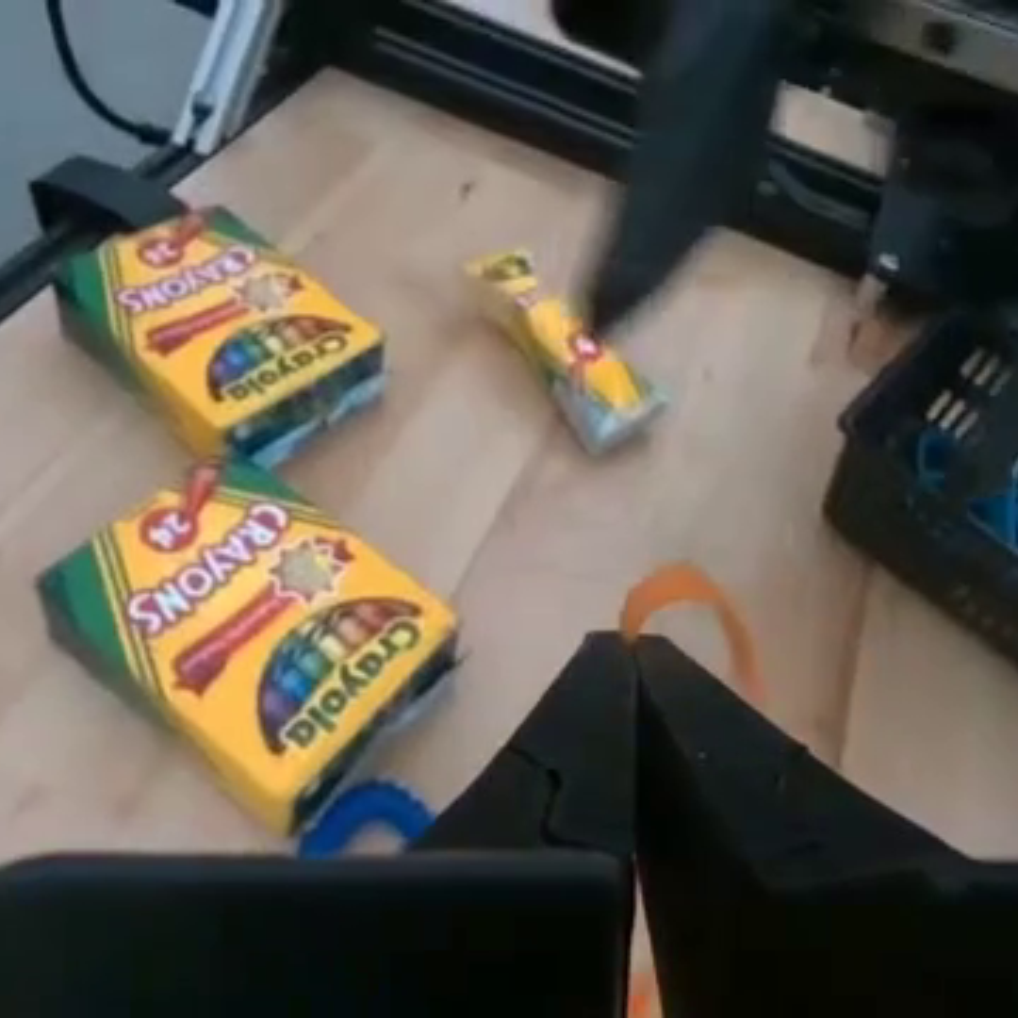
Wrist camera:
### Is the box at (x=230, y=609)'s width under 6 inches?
yes

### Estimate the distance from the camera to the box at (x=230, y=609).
roughly 10.0 inches

